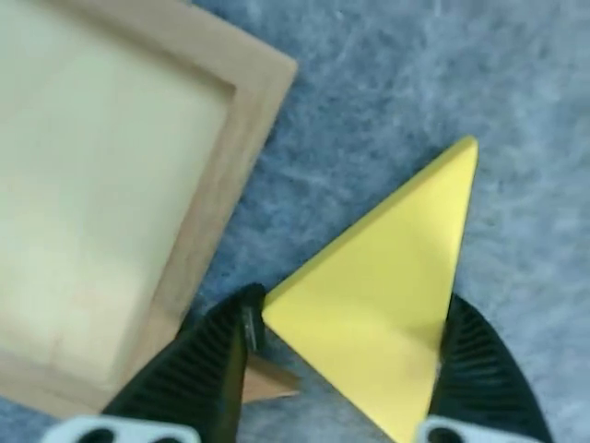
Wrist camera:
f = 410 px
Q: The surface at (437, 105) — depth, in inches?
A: 3.9 in.
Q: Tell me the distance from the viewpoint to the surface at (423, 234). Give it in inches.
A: The depth is 3.8 in.
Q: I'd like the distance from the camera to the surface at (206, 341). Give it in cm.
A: The depth is 9.7 cm.
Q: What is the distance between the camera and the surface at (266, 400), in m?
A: The surface at (266, 400) sits about 0.131 m away.
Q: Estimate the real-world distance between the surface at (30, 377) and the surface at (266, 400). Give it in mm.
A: I get 70 mm.
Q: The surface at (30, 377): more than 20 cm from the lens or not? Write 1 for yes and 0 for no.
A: 0
